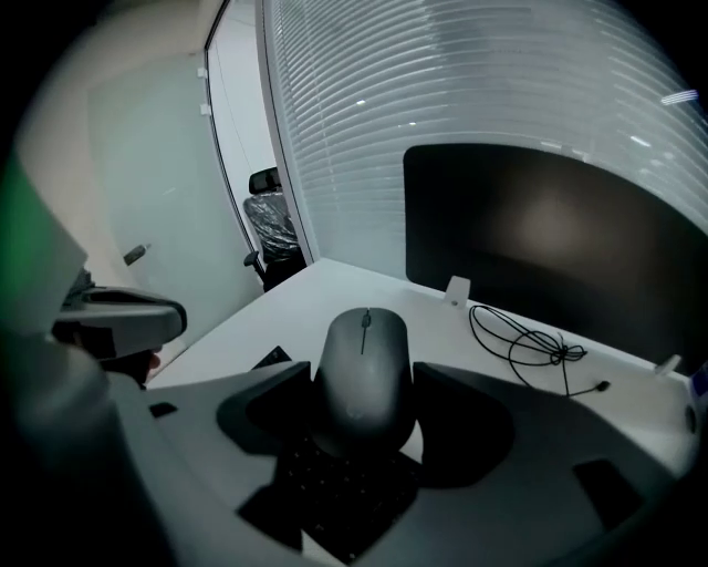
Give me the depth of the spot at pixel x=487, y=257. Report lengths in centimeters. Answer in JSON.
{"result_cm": 20.9}
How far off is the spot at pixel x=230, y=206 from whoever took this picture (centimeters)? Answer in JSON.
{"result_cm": 97.8}
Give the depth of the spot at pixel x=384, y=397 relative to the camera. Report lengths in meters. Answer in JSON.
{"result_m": 0.078}
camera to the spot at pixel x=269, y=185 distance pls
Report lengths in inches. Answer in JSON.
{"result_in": 44.7}
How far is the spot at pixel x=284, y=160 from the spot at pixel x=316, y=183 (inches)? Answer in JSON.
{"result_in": 5.5}
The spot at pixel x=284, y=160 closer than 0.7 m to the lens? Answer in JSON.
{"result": true}
